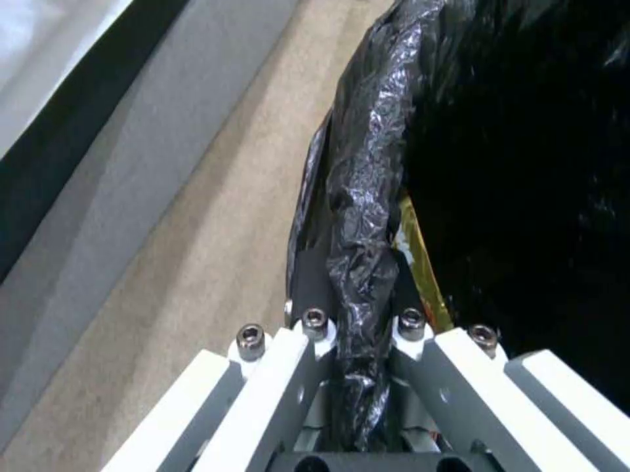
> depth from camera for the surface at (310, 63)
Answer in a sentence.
From the viewpoint of this photo, the surface at (310, 63) is 66.3 centimetres away.
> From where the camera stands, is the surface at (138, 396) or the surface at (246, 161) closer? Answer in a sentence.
Of the surface at (138, 396) and the surface at (246, 161), the lower depth value goes to the surface at (138, 396).
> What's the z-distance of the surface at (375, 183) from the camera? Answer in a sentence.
The estimated depth of the surface at (375, 183) from the camera is 11.0 centimetres.
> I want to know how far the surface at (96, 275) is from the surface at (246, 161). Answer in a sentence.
The 3D distance between the surface at (96, 275) and the surface at (246, 161) comes to 26.6 centimetres.
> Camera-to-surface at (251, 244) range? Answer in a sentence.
The distance from the camera to the surface at (251, 244) is 51.3 centimetres.
